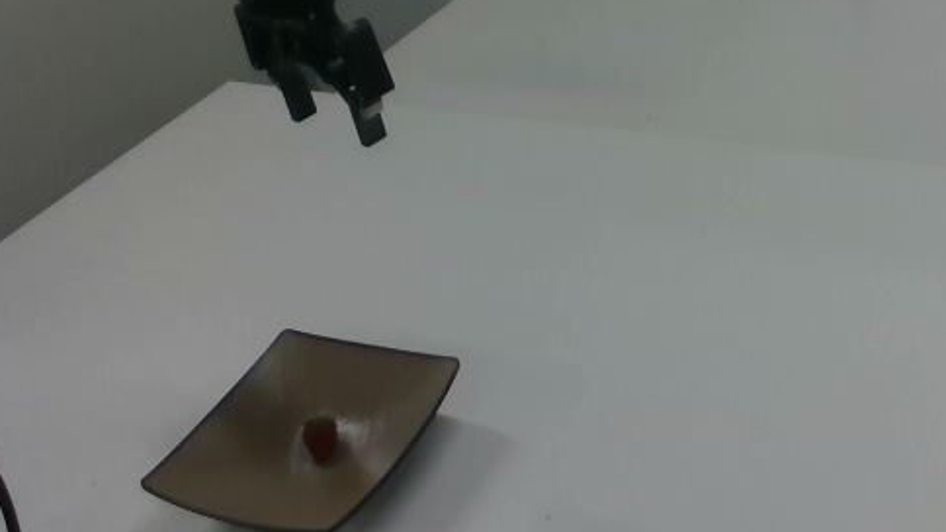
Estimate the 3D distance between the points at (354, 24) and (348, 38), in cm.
1.3
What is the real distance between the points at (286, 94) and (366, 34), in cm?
13.2
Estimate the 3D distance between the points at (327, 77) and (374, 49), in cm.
4.4
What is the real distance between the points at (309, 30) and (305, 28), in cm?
0.5
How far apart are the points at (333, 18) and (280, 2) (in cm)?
4.2
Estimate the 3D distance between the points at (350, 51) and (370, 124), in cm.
6.9
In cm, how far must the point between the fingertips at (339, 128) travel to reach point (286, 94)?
5.3
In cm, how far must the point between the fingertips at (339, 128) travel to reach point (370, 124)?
6.0
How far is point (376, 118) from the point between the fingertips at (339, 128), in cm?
6.0
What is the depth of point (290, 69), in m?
0.965
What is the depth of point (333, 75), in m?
0.893
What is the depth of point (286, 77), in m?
0.963
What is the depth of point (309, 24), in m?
0.880
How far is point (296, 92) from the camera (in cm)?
97.3
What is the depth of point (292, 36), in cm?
90.6
